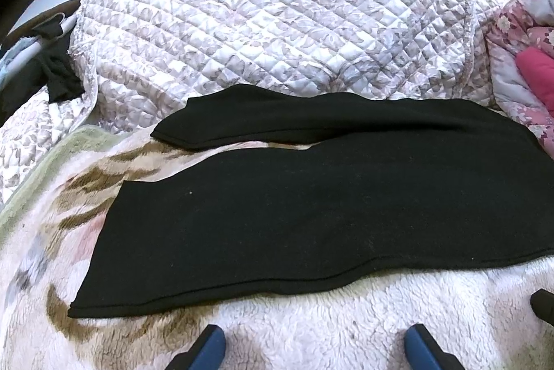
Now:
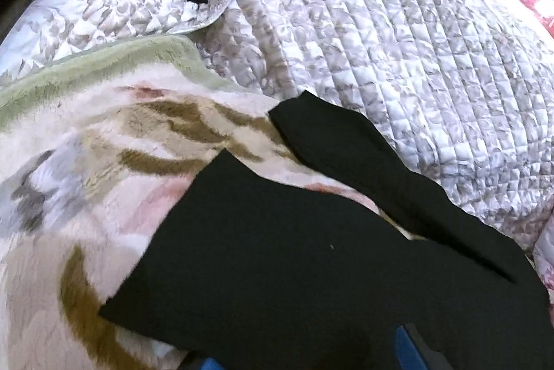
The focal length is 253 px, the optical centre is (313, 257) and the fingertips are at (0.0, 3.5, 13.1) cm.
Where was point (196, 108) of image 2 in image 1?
[98, 169]
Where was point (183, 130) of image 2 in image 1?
[95, 187]
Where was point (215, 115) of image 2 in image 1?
[113, 164]
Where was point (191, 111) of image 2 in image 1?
[95, 173]
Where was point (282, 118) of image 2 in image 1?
[163, 132]
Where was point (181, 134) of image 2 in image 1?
[94, 190]
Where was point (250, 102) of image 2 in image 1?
[137, 138]
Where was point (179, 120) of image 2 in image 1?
[90, 183]
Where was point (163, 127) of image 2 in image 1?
[81, 194]
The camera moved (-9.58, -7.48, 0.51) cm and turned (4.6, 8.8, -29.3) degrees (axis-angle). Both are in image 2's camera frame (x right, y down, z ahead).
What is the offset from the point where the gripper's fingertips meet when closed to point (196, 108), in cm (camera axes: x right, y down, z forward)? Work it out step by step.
In image 1: (98, 169)
Lens distortion: too large to triangulate
Estimated depth ≈ 16.7 cm
Right of the camera ≈ -9.7 cm
Down from the camera ≈ -12.4 cm
Offset = (right, down, depth) - fingertips = (-9.7, -12.4, 16.7) - (0.0, 3.5, 13.1) = (-9.7, -15.9, 3.6) cm
Would closing now pinch that exact spot? no
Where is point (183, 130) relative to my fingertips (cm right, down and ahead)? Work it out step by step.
In image 1: (95, 187)
Lens distortion: too large to triangulate
Estimated depth ≈ 15.6 cm
Right of the camera ≈ -9.9 cm
Down from the camera ≈ -9.6 cm
Offset = (right, down, depth) - fingertips = (-9.9, -9.6, 15.6) - (0.0, 3.5, 13.1) = (-9.9, -13.1, 2.5) cm
Would closing now pinch that exact spot? no
